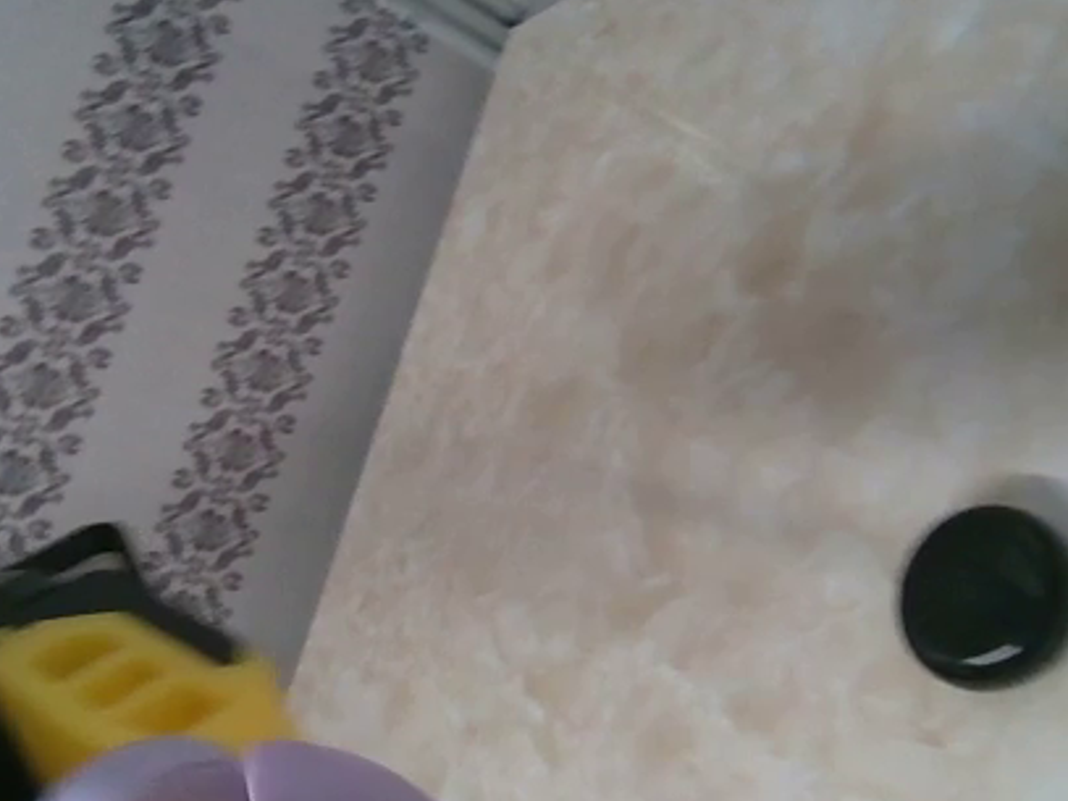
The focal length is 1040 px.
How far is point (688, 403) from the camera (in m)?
0.422
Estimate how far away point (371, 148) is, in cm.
75.5
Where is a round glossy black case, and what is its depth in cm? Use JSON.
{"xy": [993, 597], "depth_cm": 25.9}
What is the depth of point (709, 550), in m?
0.385
